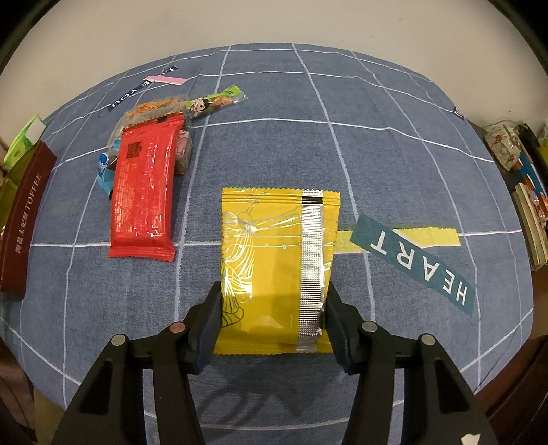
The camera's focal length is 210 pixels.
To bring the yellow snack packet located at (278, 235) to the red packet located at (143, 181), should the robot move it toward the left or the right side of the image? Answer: left
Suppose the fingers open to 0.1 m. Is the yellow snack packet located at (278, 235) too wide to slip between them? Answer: No
